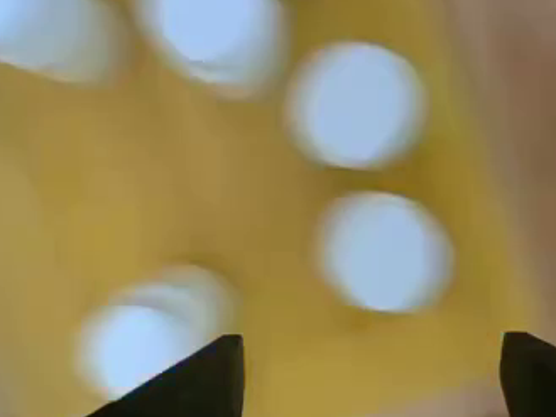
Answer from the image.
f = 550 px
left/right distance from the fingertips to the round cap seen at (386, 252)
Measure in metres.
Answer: Right: 0.008 m
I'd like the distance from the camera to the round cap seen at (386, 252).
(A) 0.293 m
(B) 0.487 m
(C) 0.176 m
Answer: (C)
